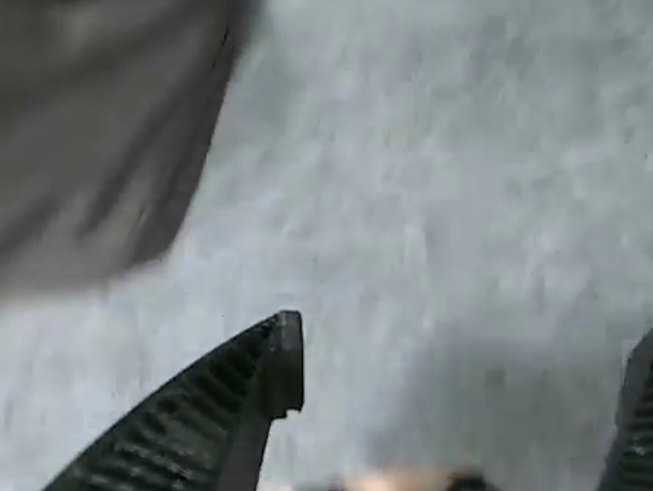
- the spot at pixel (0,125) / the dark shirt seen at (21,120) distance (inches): 0.2
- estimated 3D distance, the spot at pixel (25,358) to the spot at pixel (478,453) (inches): 6.1
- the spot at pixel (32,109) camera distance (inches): 6.0
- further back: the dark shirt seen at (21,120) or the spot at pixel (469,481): spot at pixel (469,481)
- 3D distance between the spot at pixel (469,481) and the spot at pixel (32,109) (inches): 7.2
